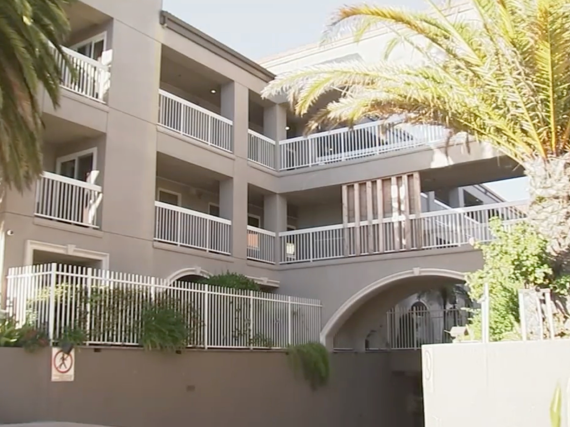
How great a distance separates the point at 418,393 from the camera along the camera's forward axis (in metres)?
23.0

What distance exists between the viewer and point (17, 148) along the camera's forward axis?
13.3m

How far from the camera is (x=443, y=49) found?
1385cm

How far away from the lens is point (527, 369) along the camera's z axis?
393 inches

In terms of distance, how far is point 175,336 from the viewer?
47.0 ft

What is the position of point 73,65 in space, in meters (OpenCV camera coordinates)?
(-4.37, -3.07, 15.24)

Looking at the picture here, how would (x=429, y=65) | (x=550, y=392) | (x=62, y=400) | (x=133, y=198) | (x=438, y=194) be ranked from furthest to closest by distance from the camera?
(x=438, y=194), (x=133, y=198), (x=429, y=65), (x=62, y=400), (x=550, y=392)

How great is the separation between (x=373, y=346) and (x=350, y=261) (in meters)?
3.70

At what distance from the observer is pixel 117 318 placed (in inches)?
535

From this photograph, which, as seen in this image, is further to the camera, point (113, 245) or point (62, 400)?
point (113, 245)

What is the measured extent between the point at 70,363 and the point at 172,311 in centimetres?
267

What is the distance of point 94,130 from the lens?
16.3 m

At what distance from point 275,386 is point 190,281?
412cm

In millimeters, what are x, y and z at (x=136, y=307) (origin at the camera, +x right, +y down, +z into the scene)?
(-2826, 1804, 14079)

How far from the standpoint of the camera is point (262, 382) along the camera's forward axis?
16636 mm

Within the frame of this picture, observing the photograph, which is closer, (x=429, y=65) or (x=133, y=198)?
(x=429, y=65)

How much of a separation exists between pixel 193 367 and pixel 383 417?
26.6ft

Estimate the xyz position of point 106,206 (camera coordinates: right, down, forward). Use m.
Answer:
(-3.93, -0.15, 16.27)

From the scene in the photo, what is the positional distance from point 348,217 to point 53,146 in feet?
26.3

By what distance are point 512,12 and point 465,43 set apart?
42.5 inches

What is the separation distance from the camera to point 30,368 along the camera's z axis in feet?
39.1

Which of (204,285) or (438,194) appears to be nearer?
(204,285)

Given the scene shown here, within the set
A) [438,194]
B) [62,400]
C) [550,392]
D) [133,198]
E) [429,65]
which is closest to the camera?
[550,392]
